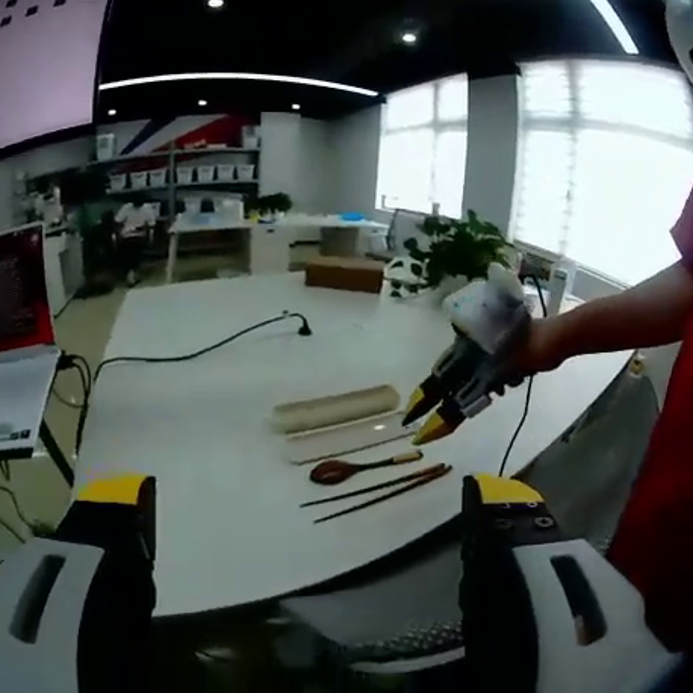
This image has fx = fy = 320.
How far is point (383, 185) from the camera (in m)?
4.33
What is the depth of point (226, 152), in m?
4.97
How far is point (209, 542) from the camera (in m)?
0.32
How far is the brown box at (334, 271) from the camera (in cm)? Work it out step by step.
Physical size: about 29.6 cm
Edges: (306, 268), (382, 277)
Apparent size = sqrt((382 - 306)^2 + (277 - 268)^2) = 77 px
Depth = focal length * physical size / apparent size = 320 * 29.6 / 77 = 123.0 cm
